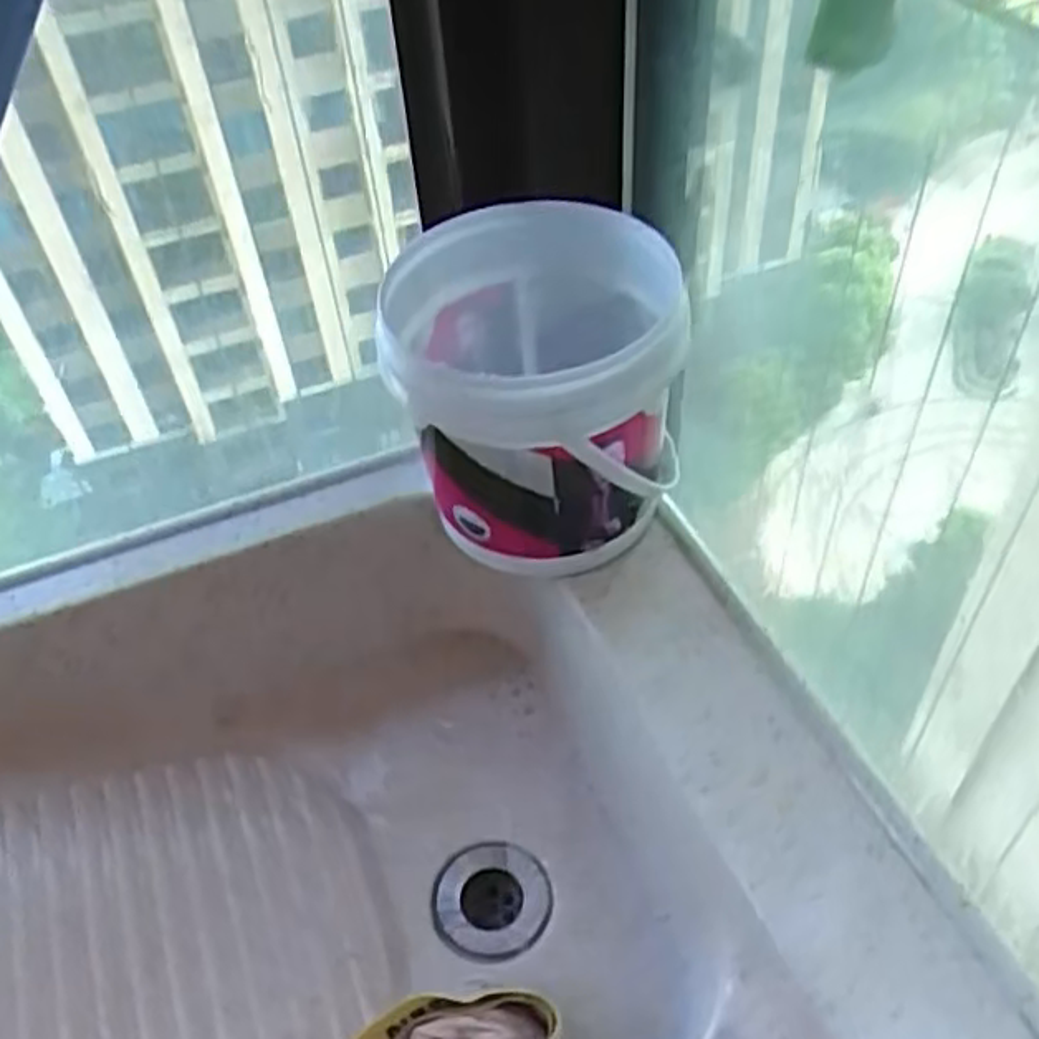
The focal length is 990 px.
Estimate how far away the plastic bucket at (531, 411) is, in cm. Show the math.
Endpoints: (531, 200), (531, 575)
True span ≈ 19.6 cm
Span in pixels = 575 - 200 = 375 px
Distance from the camera = focal length × true span / span in pixels = 990 × 19.6 / 375 = 51.7 cm
